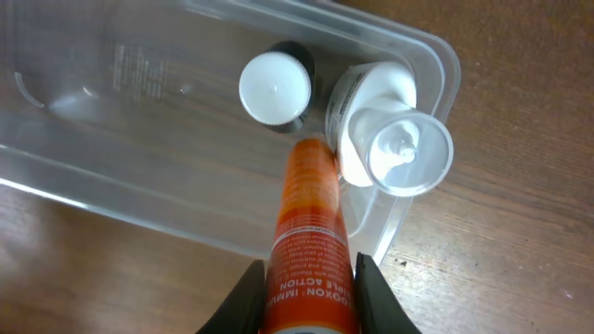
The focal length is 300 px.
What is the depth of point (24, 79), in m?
0.250
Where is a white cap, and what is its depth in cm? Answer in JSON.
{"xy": [275, 84], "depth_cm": 12.5}
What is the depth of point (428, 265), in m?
0.275
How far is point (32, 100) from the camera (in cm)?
25.5
